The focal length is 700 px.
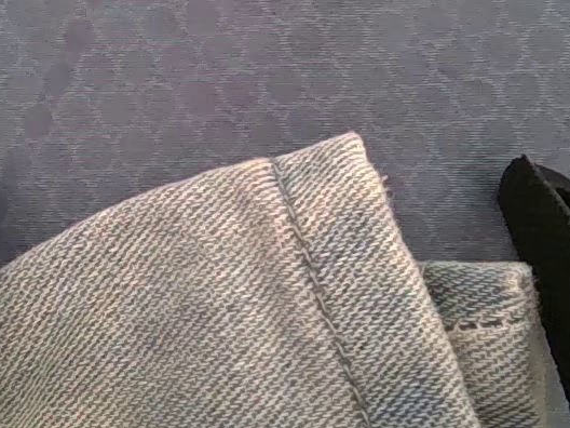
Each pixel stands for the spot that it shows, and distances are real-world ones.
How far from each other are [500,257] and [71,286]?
3.01 inches

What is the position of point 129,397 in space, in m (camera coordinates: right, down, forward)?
(-0.026, 0.030, 0.111)

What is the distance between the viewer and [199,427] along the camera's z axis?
0.108 meters

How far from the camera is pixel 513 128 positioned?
133 mm

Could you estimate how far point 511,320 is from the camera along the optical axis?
0.352ft

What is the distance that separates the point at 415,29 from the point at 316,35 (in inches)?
0.73

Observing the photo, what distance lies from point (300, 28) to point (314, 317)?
58mm

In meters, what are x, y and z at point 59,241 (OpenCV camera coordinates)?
(-0.038, 0.005, 0.111)

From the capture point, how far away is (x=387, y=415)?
10.3 centimetres

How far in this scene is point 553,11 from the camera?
0.444 ft

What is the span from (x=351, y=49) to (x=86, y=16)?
52 millimetres

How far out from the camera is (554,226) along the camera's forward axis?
0.343 ft

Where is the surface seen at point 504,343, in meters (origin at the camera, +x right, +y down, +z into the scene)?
(0.032, 0.019, 0.107)

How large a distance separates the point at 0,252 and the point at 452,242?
85mm

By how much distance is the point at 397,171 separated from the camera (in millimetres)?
132

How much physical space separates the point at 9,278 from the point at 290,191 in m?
0.049

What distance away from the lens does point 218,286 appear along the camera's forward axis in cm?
11.0

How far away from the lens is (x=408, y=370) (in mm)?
102
